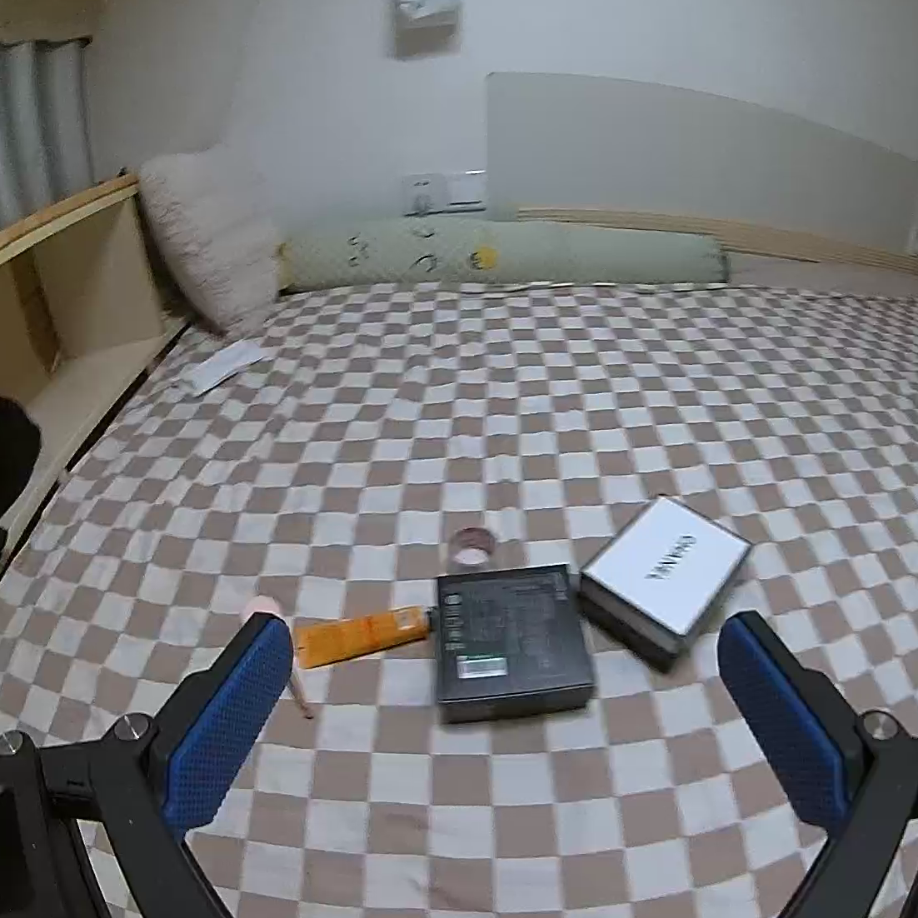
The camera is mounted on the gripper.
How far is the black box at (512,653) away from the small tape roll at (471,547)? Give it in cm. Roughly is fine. ~11 centimeters
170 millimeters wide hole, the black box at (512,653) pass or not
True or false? true
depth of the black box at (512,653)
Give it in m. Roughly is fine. 0.32 meters or so.
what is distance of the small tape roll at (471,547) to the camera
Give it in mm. Somewhere near 413 millimeters.
